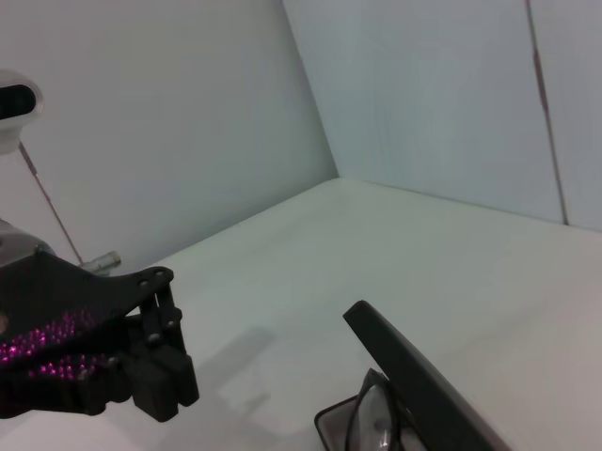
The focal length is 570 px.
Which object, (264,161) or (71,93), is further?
(264,161)

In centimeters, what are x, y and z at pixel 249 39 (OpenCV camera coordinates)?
(-7.9, -25.7, 78.2)

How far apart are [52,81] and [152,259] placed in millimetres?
259

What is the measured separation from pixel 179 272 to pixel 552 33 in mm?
467

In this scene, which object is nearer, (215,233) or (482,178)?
(482,178)

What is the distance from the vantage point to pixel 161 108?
74.8 centimetres

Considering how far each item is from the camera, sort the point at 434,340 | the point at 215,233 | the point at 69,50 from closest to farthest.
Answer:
the point at 434,340 → the point at 69,50 → the point at 215,233

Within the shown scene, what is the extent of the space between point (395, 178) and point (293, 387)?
1.209 feet

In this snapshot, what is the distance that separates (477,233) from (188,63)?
0.44 m

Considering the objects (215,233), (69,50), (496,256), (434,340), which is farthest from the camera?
(215,233)

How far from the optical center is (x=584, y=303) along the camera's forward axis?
1.314 ft

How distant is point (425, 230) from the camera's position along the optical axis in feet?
1.93

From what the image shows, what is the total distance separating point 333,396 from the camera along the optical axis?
387 mm

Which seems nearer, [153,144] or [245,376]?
[245,376]

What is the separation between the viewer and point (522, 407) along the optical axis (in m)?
0.33

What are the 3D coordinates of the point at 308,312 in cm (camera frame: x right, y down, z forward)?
(0.0, 7.5, 50.2)

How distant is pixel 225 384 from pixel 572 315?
25.5cm

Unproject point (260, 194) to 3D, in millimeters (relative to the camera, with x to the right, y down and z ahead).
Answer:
(-70, -48, 832)

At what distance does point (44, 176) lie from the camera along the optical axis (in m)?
0.71

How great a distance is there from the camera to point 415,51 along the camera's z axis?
0.57 metres

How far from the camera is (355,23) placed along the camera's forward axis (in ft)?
2.11

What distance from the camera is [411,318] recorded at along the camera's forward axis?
1.464 feet

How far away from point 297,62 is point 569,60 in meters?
0.46
